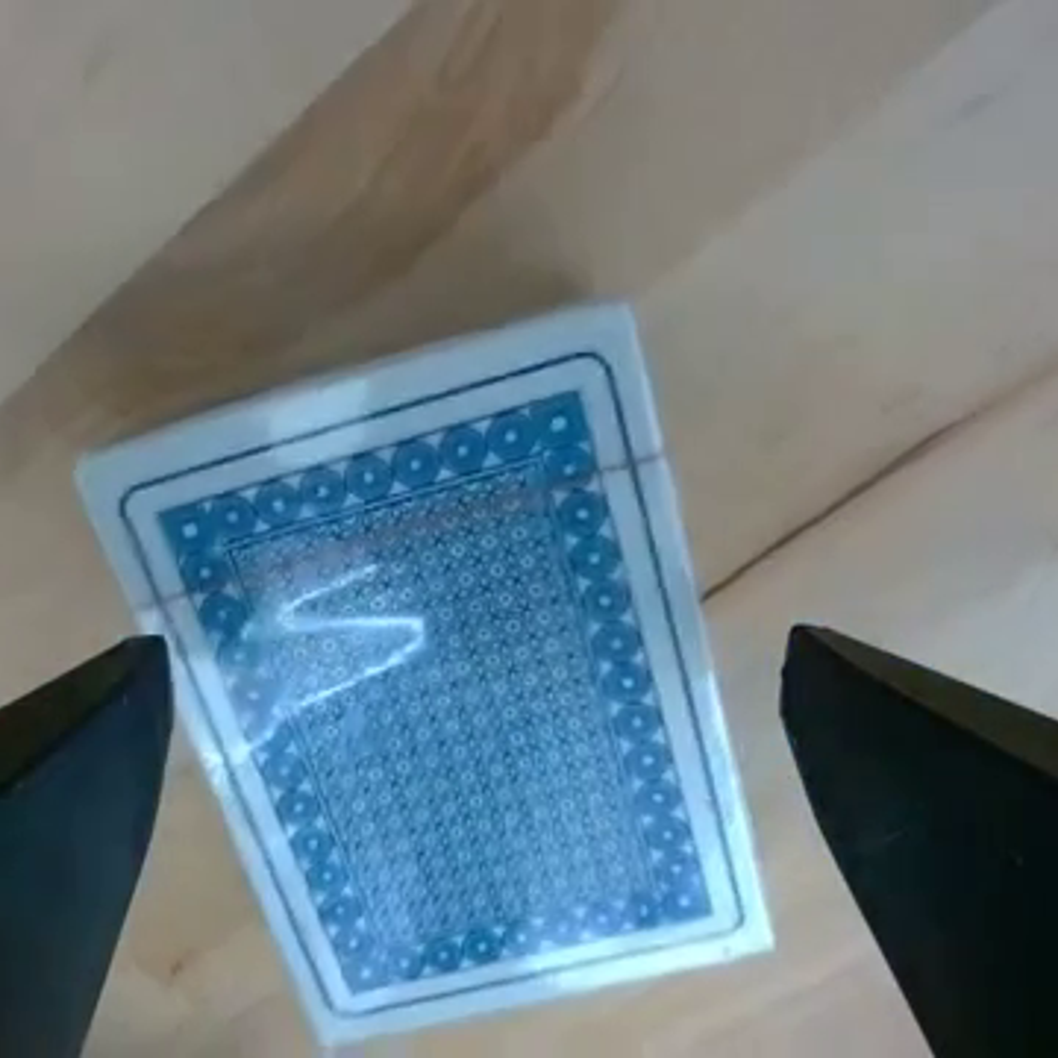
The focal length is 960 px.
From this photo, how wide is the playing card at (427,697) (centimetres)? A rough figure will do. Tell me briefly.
About 7 cm across.
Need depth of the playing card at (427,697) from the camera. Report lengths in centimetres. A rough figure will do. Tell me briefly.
12 cm.
